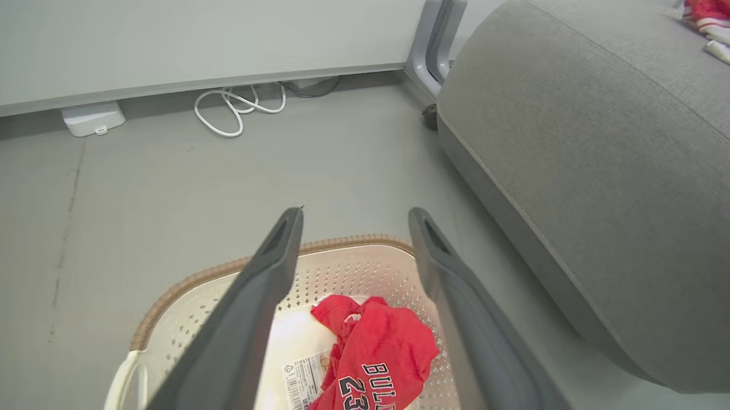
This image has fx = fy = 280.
how far away is point (362, 196) from point (118, 53)
Measure in centimetres. 47.3 centimetres
How far away from the viewer does point (149, 276) sit, in centimetres? 38.0 centimetres
Which is further into the scene, point (662, 16) or point (118, 53)? Point (118, 53)
Point (149, 276) is how far from point (474, 43), in centimetres? 60.1 centimetres
Give me the depth of point (362, 196). Measure in centimetres. 52.7 centimetres
Which is closer to the camera if you compare point (384, 189) and point (474, 43)? Point (474, 43)
Compute the depth of point (405, 172) in camera coordinates. Measure in centimetres. 58.5 centimetres
